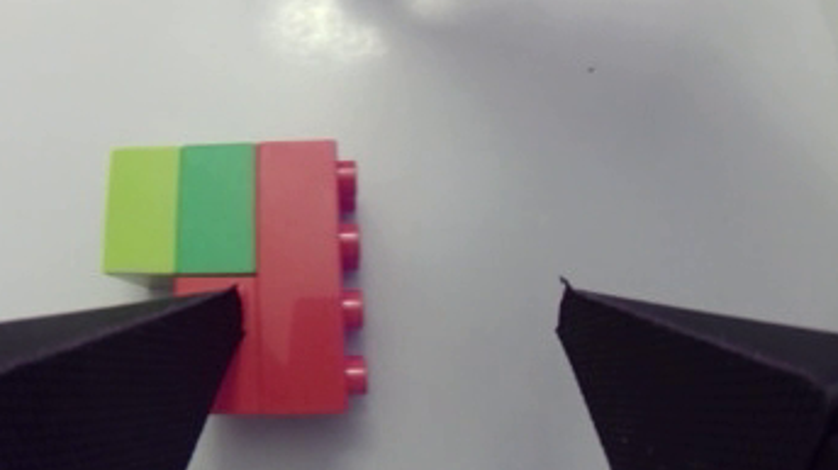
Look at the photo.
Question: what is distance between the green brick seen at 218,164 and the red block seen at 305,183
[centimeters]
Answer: Roughly 2.2cm.

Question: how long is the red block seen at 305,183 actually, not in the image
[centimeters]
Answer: About 6.3cm.

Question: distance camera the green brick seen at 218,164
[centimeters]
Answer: Looks like 12.7cm.

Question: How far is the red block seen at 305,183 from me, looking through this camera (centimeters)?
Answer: Maybe 12.8cm.

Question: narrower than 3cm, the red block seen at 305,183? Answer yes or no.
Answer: Yes.

